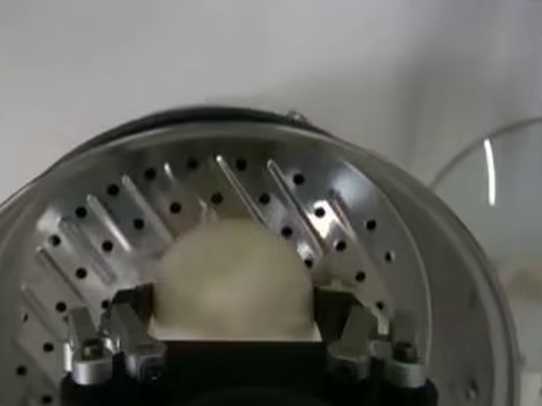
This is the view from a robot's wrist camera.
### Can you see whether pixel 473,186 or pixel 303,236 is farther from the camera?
pixel 473,186

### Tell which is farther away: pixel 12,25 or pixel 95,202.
pixel 12,25

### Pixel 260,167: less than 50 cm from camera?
yep

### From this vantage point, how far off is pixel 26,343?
27.6 cm

